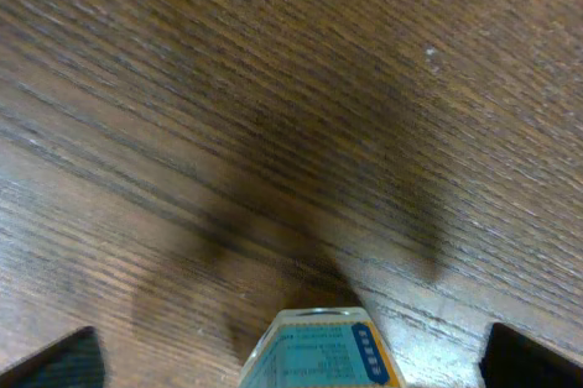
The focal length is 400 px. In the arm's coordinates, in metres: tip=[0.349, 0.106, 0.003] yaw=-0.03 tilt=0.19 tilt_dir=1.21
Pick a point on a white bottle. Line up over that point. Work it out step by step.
White bottle: pixel (322, 378)
Spot straight below the gripper: (293, 347)
Error right in the image ~ 0.006 m
Error up in the image ~ 0.001 m
Image right, in the arm's axes = (cos(yaw), sin(yaw)) = (cos(-0.03), sin(-0.03)) = (1.000, -0.030)
Image up, in the arm's axes = (-sin(yaw), cos(yaw)) = (0.030, 1.000)
Move = error right * image right + error up * image up = 0.006 * (1.000, -0.030) + 0.001 * (0.030, 1.000) = (0.006, 0.001) m
Target = tip + move = (0.349, 0.106) + (0.006, 0.001) = (0.355, 0.107) m
Distance to move = sqrt(0.006**2 + 0.001**2) = 0.006 m
Lined up to begin with (within 0.02 m)? 0.006 < 0.02, so yes
